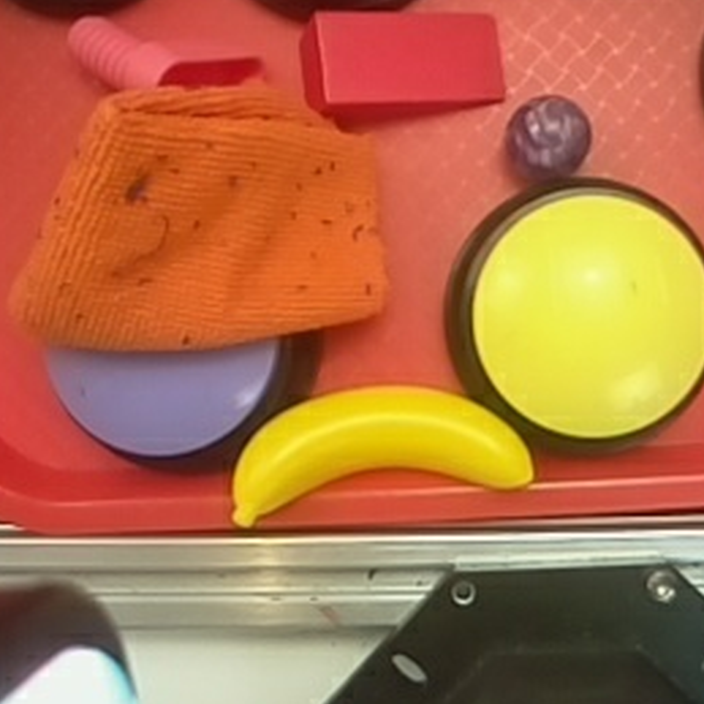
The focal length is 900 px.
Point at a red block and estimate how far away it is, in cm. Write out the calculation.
Position in the image: (373, 63)
Edges: (303, 65), (501, 65)
Apparent size = 501 - 303 = 198 px
Physical size ~ 6.3 cm
Depth = focal length * physical size / apparent size = 900 * 6.3 / 198 = 28.6 cm
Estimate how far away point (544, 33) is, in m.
0.29
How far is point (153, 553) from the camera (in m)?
0.29
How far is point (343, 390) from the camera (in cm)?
28.7
